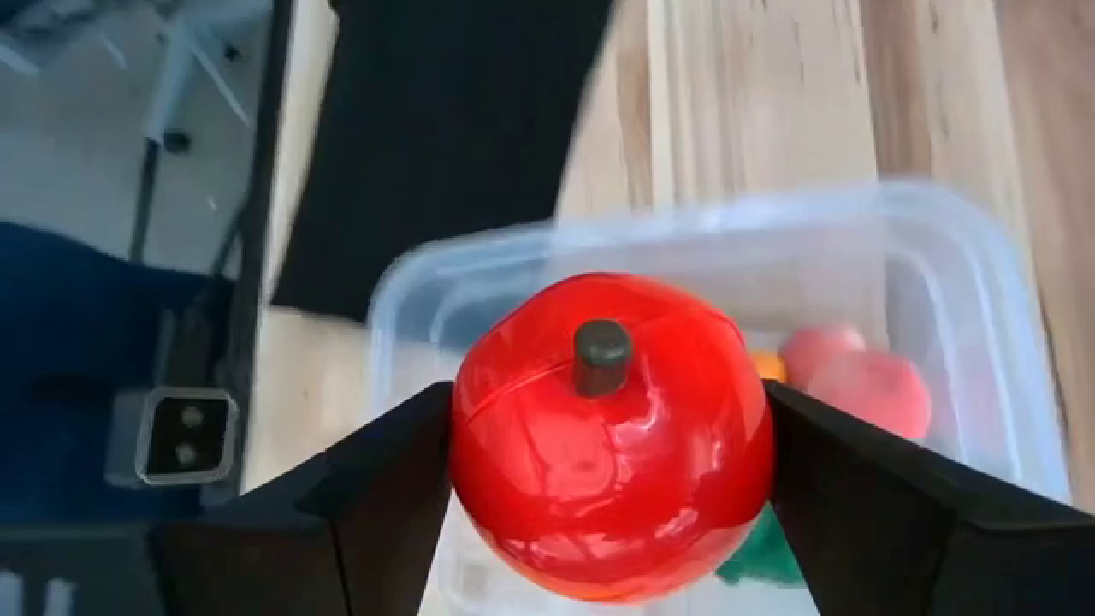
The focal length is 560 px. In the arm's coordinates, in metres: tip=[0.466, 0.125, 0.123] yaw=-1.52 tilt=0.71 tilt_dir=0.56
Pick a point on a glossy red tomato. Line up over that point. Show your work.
Glossy red tomato: pixel (608, 435)
Where the gripper would land: (610, 404)
Offset right in the picture ~ 0.009 m
Offset up in the picture ~ -0.006 m
Picture right, in the arm's axes = (cos(yaw), sin(yaw)) = (cos(-1.52), sin(-1.52)) = (0.051, -0.999)
Picture up, in the arm's axes = (-sin(yaw), cos(yaw)) = (0.999, 0.051)
Move = offset right * picture right + offset up * picture up = 0.009 * (0.051, -0.999) + (-0.006) * (0.999, 0.051) = (-0.006, -0.009) m
Target = tip + move = (0.466, 0.125) + (-0.006, -0.009) = (0.460, 0.116) m
Length of the move = sqrt((-0.006)**2 + (-0.009)**2) = 0.011 m
Lined up to begin with (within 0.02 m)? 0.011 < 0.02, so yes
